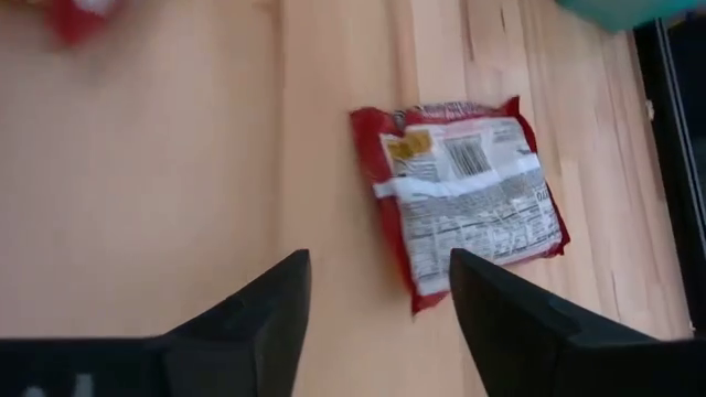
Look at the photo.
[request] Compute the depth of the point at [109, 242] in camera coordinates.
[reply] 6.0 inches.
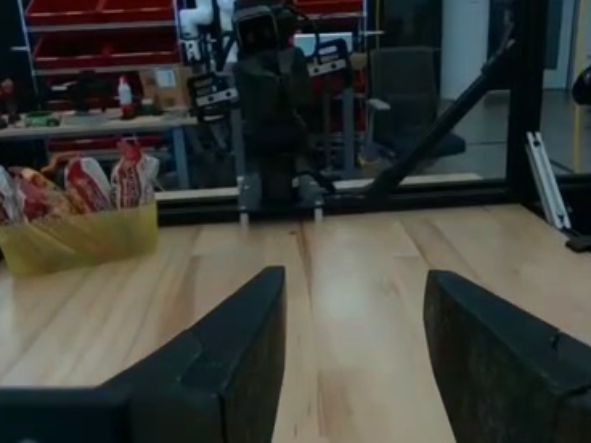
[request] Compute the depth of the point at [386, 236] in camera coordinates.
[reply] 26.7 inches.
